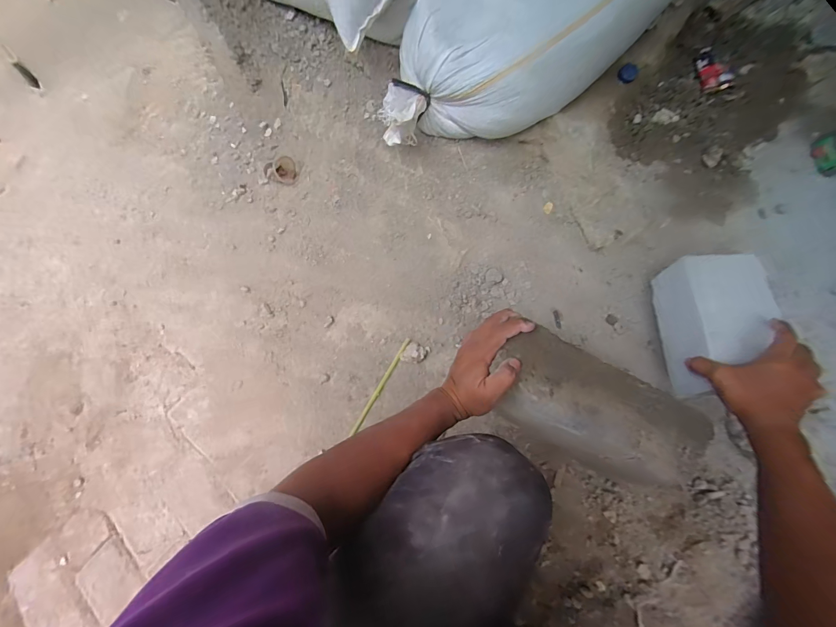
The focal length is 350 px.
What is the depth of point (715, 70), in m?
0.707
